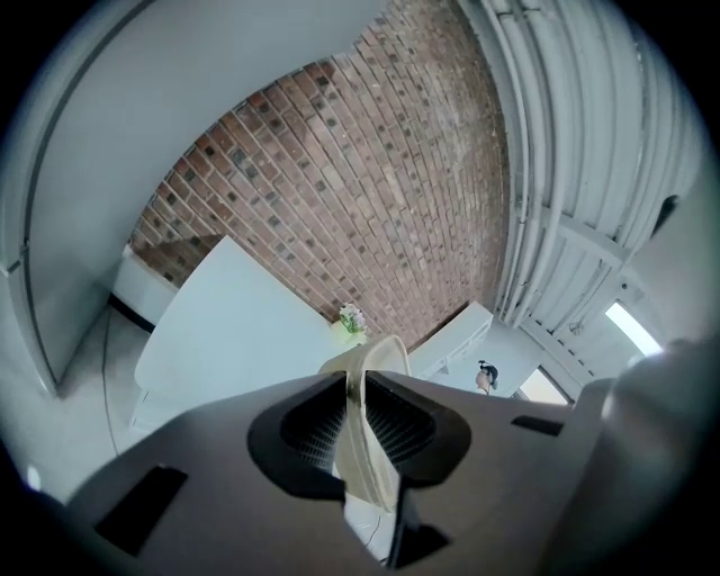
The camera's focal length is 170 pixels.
What distance separates the surface at 417,194 from the surface at 269,232 (centimeters)? Reply in plain English. Close to 69.9 centimeters.
Checking: how far is the surface at 417,237 from my camera right now (centimeters)? Reply in plain English. Roughly 89.5 centimeters from the viewpoint.
Is the surface at 368,304 at less than 170 centimeters from the camera? Reply YES or NO. YES
Depth-wise, which is further back, the surface at 466,362 or the surface at 417,194? Reply in plain English. My answer is the surface at 466,362.
What's the spatial distance between the surface at 466,362 and the surface at 451,348 (centimeters)? Reply in plain English. ~109.9 centimeters
What's the range from the camera to the surface at 451,348 (centimeters)? Reply in plain English. It's 139.7 centimeters away.
How far off is the surface at 430,368 from whoever took this picture (centimeters)? Reply in plain English. Somewhere near 141.8 centimeters.
